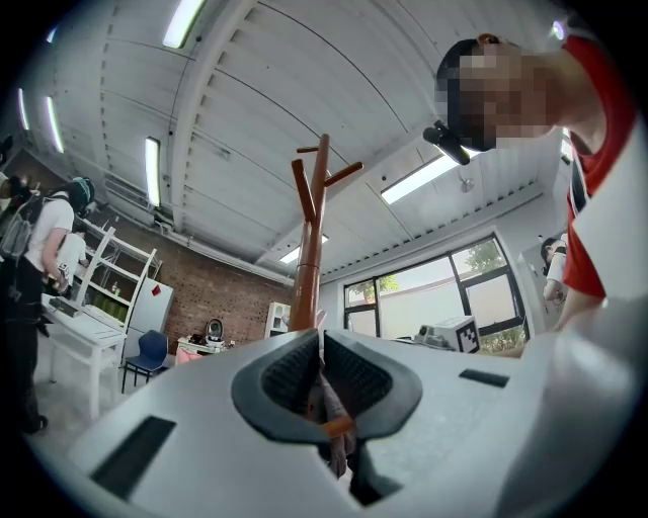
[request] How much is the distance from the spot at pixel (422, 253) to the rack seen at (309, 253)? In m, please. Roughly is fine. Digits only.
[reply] 3.1
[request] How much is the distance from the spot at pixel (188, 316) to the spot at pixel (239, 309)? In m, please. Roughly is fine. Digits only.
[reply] 1.1
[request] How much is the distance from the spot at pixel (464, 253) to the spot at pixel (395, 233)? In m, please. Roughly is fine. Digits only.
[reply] 1.4
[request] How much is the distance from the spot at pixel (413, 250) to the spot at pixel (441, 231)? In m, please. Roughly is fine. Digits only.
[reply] 0.7
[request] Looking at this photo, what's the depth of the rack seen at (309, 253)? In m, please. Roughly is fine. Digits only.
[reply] 0.2
